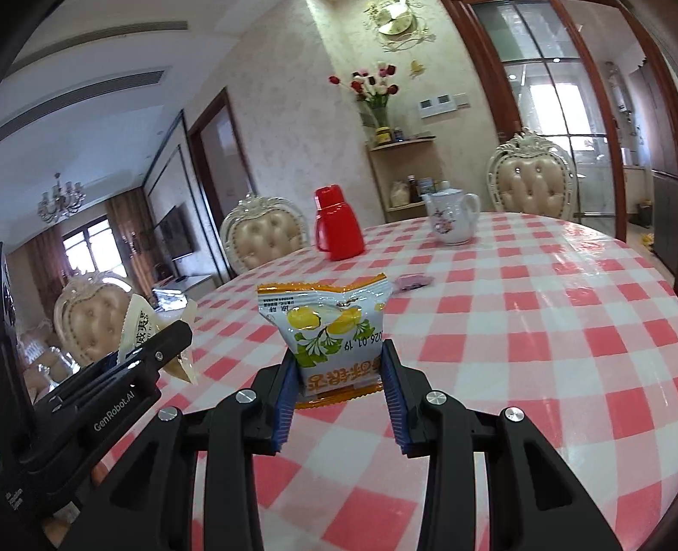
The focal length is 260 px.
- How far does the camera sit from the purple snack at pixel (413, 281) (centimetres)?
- approx. 50 centimetres
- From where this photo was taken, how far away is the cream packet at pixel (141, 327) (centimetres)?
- approx. 15 centimetres
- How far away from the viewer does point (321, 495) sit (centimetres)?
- approx. 16 centimetres
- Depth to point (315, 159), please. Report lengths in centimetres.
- approx. 155 centimetres
